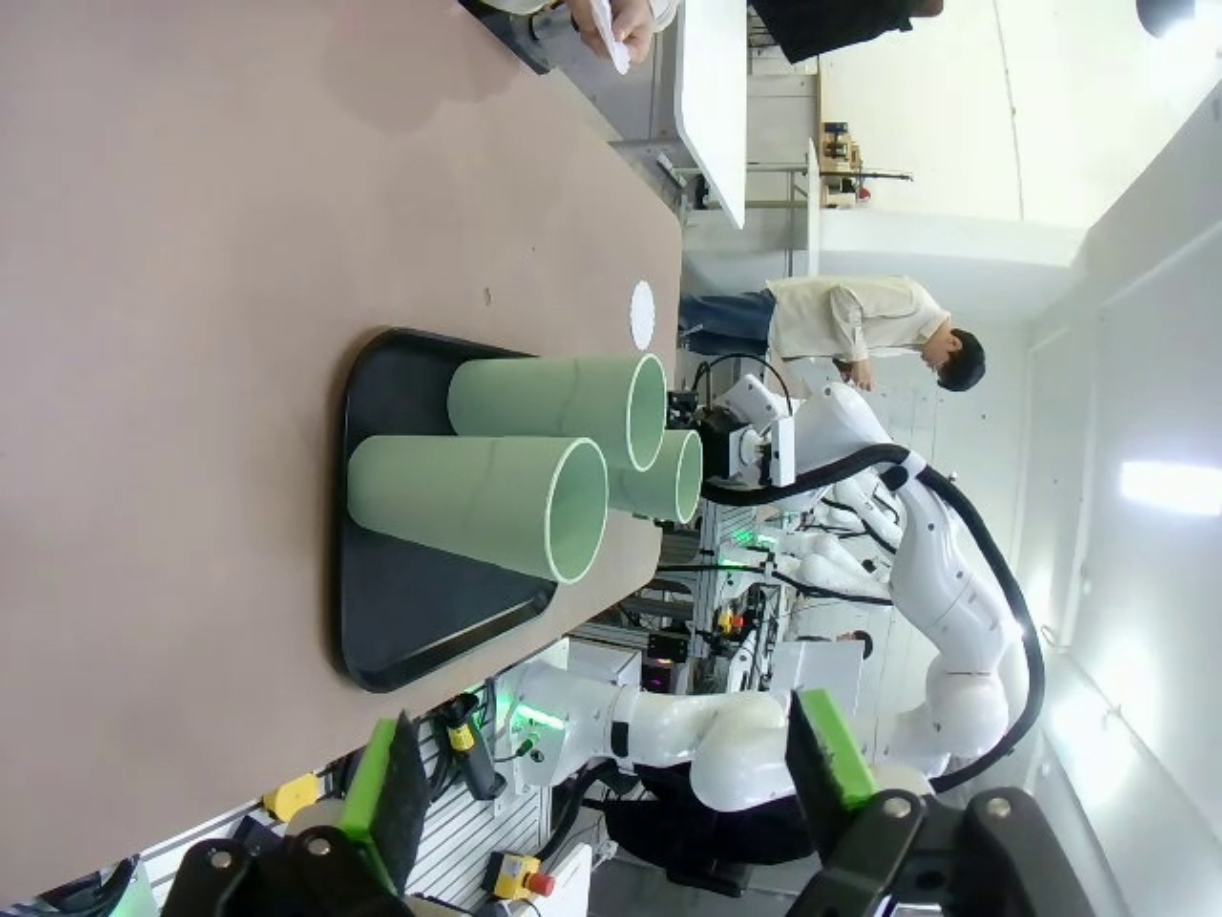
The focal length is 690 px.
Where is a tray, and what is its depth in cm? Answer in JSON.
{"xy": [413, 606], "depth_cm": 52.3}
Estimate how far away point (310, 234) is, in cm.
38.3
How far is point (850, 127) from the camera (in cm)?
390.3
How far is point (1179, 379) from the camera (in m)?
2.215
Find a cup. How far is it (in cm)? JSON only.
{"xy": [510, 501], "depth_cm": 37.4}
